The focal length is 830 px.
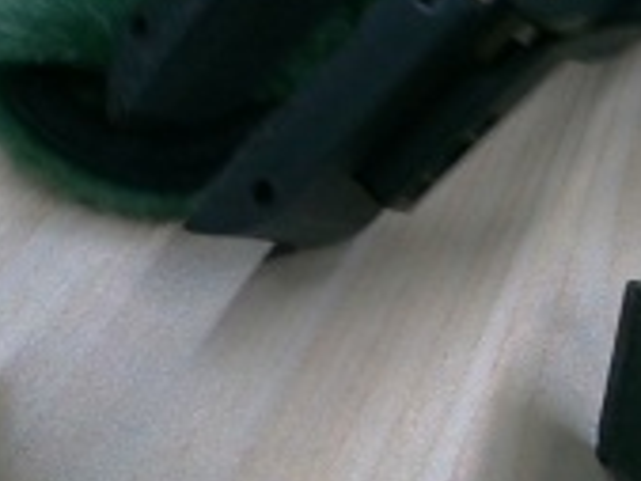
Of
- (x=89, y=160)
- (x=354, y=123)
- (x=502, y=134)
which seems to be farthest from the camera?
(x=502, y=134)

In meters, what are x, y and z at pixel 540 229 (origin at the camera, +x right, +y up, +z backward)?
(0.031, 0.001, -0.124)

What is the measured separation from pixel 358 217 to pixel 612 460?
4.2 cm

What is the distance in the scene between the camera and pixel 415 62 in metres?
0.09

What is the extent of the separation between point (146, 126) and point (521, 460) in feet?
0.21

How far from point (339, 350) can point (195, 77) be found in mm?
41

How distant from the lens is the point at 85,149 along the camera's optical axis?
112 millimetres

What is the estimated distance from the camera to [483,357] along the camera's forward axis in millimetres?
112

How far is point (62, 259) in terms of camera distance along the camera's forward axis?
11.2cm

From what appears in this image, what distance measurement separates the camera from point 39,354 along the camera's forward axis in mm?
105

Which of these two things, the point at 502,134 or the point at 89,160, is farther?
the point at 502,134

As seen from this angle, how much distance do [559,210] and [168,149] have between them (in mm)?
57

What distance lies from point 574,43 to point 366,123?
2.2 cm

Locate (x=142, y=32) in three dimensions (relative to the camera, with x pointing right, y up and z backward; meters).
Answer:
(-0.023, 0.027, -0.105)

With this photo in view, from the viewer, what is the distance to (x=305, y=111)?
91mm

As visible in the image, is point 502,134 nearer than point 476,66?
No

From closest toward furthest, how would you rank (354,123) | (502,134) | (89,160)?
(354,123) → (89,160) → (502,134)

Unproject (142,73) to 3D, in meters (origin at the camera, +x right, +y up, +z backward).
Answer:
(-0.023, 0.021, -0.103)

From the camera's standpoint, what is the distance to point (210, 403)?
0.343 ft

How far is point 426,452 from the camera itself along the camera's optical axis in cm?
10.5

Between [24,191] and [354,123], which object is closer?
[354,123]

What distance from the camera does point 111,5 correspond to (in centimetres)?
10.6
